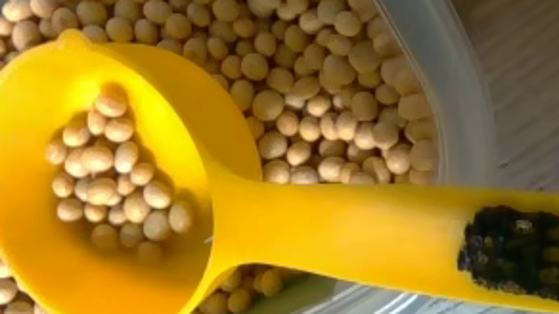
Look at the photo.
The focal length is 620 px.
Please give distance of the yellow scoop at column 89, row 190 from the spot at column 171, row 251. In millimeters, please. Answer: 28mm
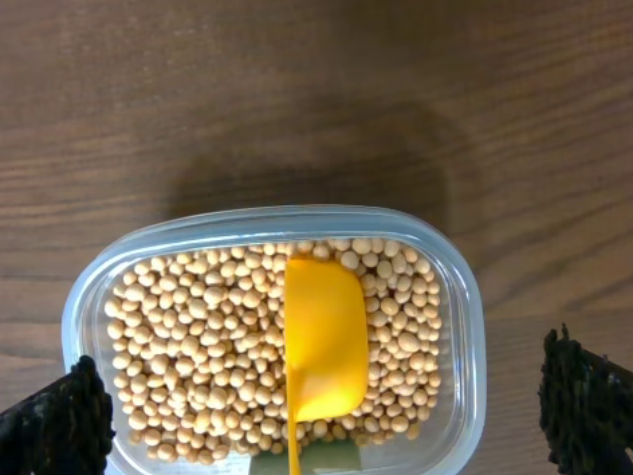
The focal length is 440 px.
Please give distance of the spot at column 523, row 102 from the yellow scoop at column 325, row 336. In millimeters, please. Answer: 158mm
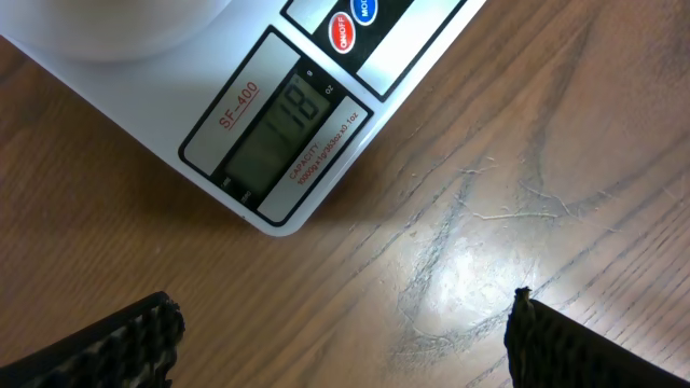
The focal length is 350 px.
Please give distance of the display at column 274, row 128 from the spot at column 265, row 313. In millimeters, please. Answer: 98mm
